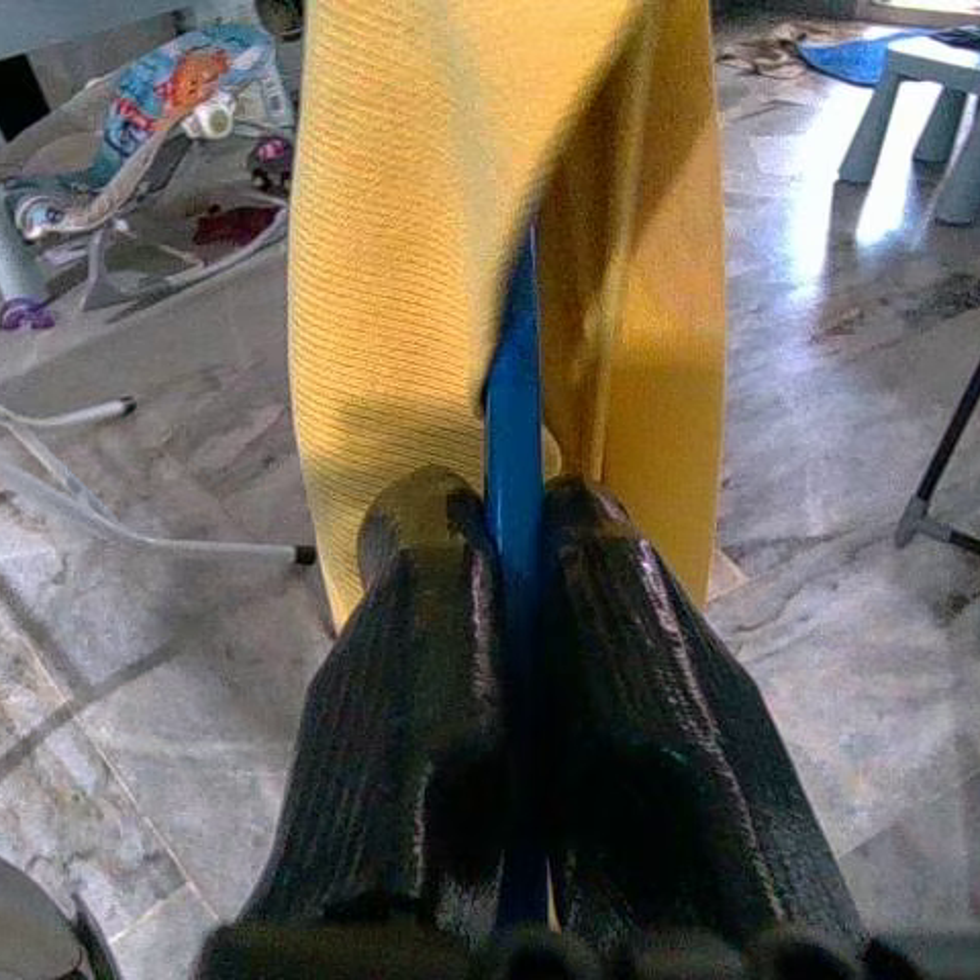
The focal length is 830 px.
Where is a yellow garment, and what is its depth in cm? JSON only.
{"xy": [444, 96], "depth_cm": 8.6}
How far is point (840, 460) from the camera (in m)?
1.133
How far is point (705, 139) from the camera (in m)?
0.097
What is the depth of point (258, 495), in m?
1.139
